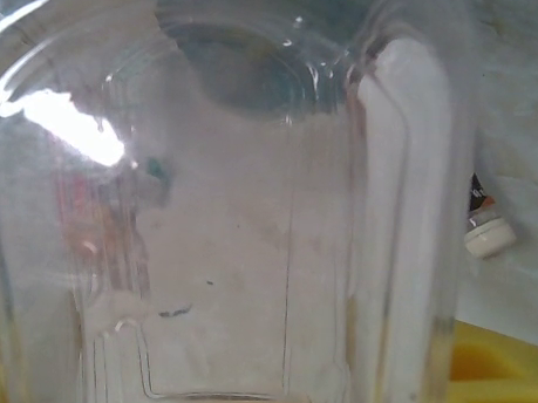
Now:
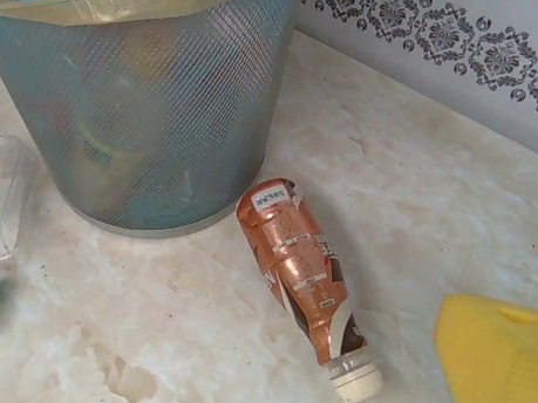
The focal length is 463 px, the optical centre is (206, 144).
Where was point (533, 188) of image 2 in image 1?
out of view
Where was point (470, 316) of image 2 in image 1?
on the gripper
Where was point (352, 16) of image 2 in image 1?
out of view
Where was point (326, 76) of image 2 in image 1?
out of view
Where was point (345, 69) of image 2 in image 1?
out of view
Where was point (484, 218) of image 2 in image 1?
out of view
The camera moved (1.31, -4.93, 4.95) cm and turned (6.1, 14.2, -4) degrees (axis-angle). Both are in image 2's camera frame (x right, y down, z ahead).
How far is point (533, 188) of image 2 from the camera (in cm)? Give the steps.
Same point in image 1: out of view, so can't triangulate
Depth by eye ~ 43.6 cm
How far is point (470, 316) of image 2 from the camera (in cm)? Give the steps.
Same point in image 1: it moves with the camera, so can't triangulate
Depth by eye ~ 8.3 cm
